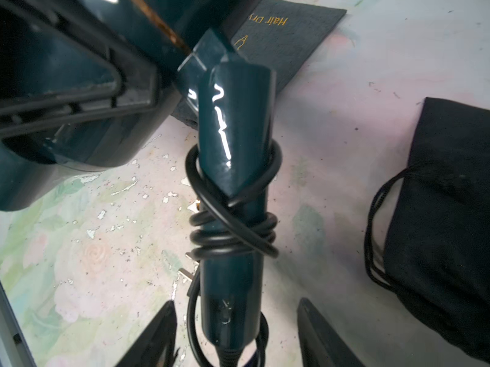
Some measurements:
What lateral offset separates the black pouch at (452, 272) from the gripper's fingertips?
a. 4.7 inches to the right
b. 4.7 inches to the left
a

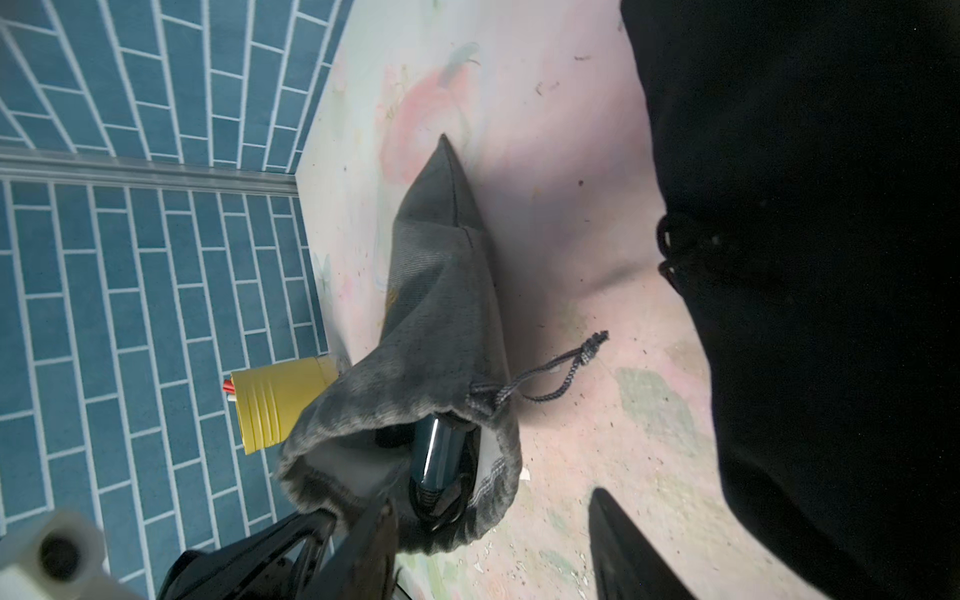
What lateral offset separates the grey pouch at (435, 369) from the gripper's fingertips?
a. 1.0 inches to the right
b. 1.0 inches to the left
b

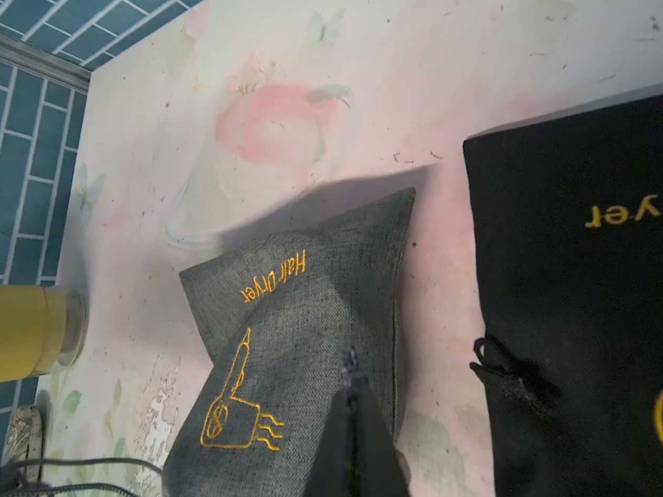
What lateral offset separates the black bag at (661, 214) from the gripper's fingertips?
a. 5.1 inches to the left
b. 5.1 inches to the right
b

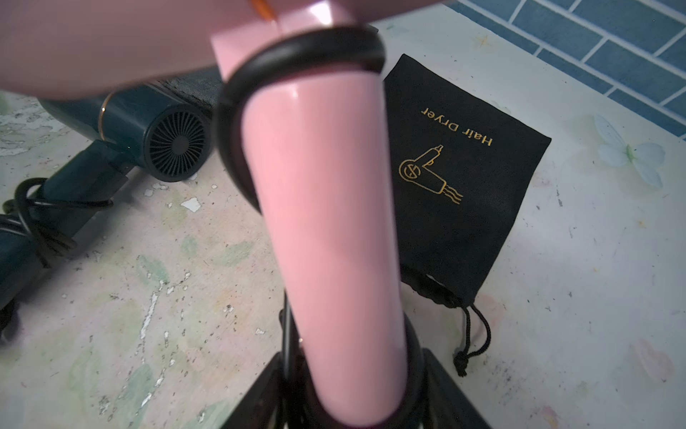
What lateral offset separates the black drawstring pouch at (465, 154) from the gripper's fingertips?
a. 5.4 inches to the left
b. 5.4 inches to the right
b

